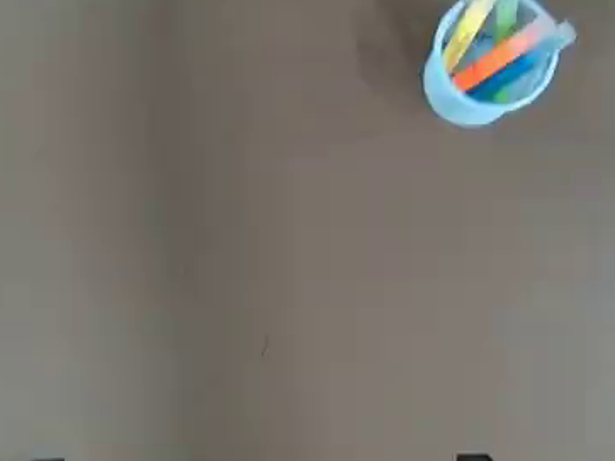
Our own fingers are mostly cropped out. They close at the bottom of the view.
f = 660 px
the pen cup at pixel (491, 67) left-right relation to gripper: Right
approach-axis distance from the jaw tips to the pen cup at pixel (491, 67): 0.37 m
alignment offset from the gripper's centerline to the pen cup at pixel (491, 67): Right: 0.15 m, up: 0.14 m
